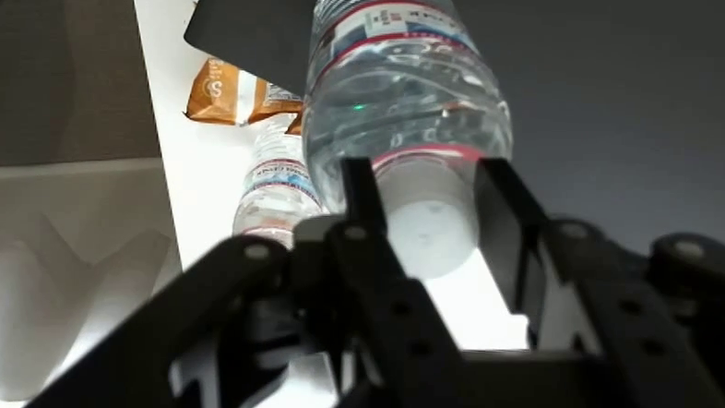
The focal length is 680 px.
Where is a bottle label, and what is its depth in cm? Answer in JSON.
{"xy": [397, 18], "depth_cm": 22.1}
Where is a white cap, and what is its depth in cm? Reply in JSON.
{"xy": [425, 191], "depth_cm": 16.3}
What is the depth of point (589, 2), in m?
0.335
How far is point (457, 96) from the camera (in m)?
0.187
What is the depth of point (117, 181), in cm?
146.1
